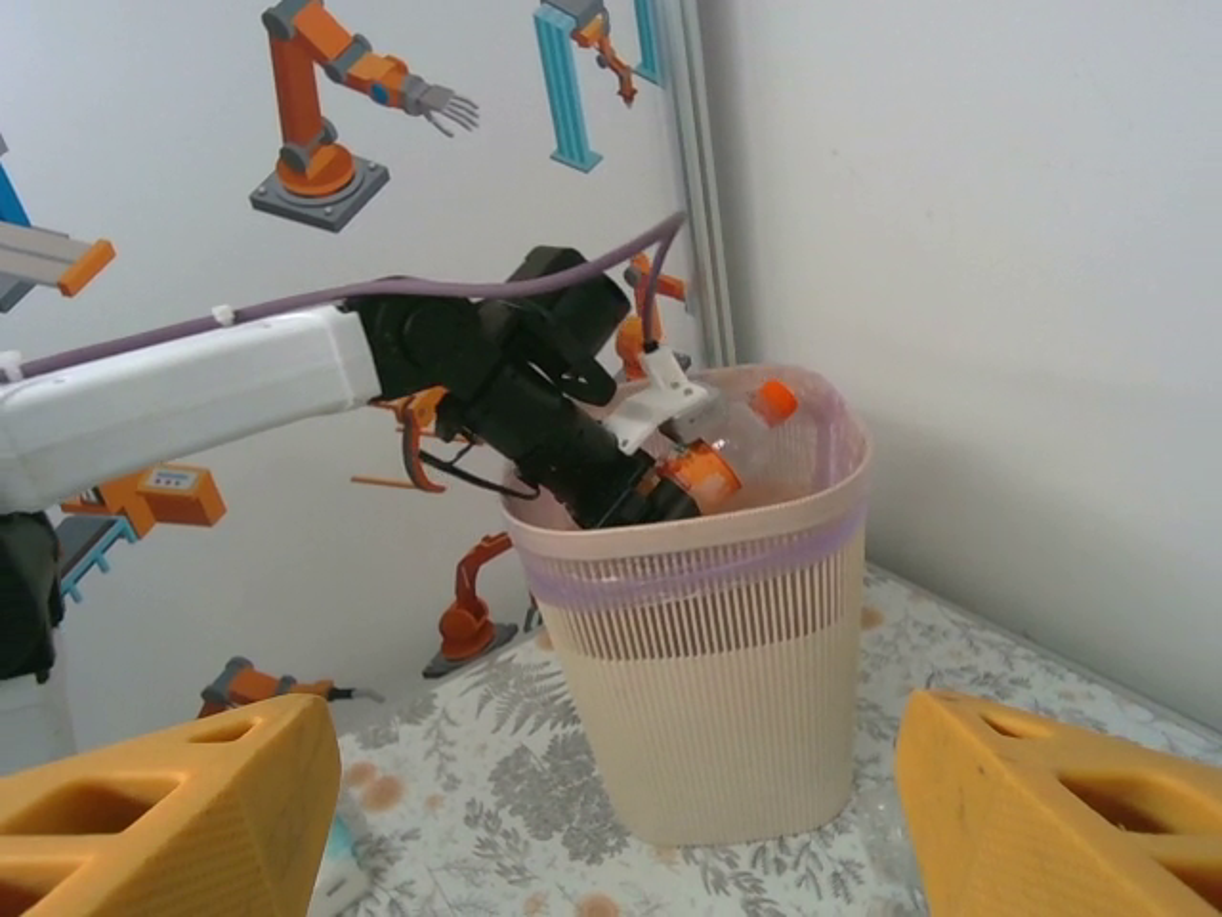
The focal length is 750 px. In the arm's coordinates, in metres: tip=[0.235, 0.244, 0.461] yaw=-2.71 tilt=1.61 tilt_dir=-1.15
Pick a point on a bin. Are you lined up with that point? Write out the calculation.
Bin: at (707, 707)
Spot straight below the gripper: below the image
Gap right in the image ~ 0.019 m
Gap up in the image ~ 0.315 m
Image right, in the arm's axes = (cos(yaw), sin(yaw)) = (cos(-2.71), sin(-2.71)) = (-0.908, -0.418)
Image up, in the arm's axes = (-sin(yaw), cos(yaw)) = (0.418, -0.908)
Move = gap right * image right + gap up * image up = 0.019 * (-0.908, -0.418) + 0.315 * (0.418, -0.908) = (0.114, -0.294) m
Goal = tip + move = (0.235, 0.244) + (0.114, -0.294) = (0.349, -0.050) m
Length of the move = sqrt(0.114**2 + (-0.294)**2) = 0.315 m
Lined up (within 0.02 m)? 0.315 >= 0.02, so no
